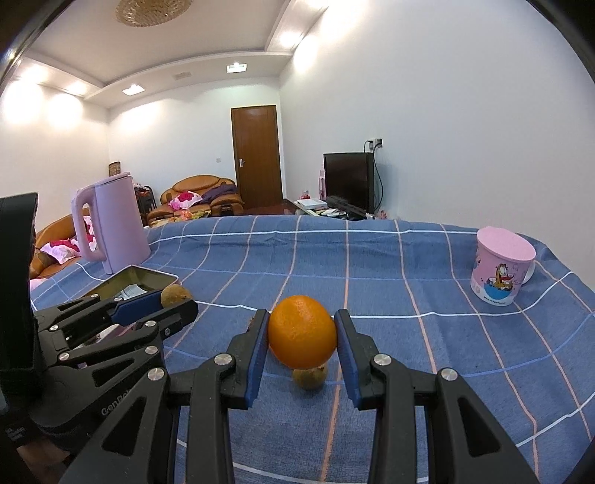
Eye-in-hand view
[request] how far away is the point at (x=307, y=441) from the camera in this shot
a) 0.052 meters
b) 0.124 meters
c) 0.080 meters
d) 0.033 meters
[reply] b) 0.124 meters
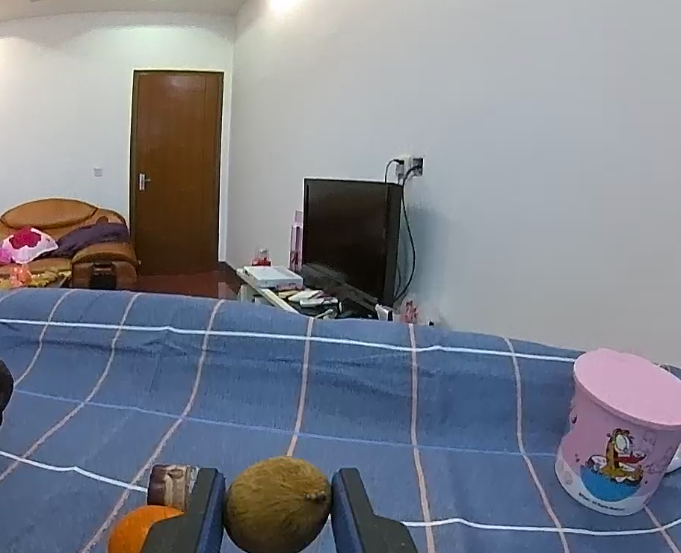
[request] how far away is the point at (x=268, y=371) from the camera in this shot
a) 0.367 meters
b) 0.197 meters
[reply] a) 0.367 meters
